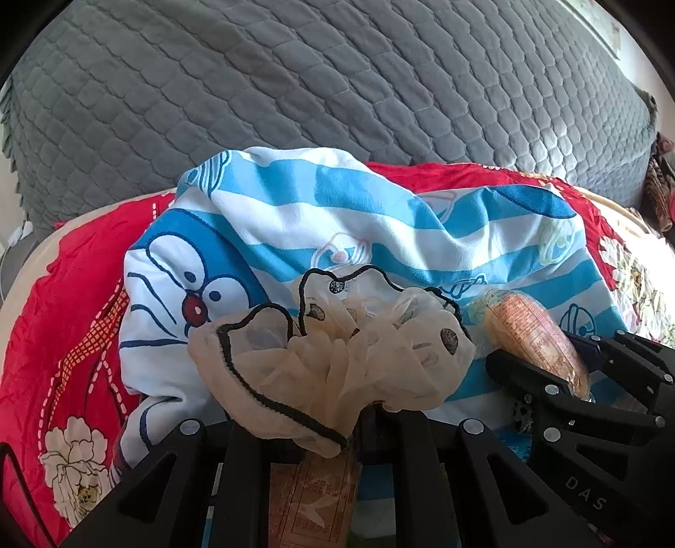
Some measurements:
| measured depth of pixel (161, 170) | 29.7 cm |
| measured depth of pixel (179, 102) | 24.0 cm |
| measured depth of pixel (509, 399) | 11.6 cm |
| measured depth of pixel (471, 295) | 14.9 cm |
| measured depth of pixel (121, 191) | 29.4 cm |
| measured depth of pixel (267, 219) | 11.3 cm |
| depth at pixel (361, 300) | 10.6 cm |
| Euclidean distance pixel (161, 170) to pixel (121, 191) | 8.8 cm |
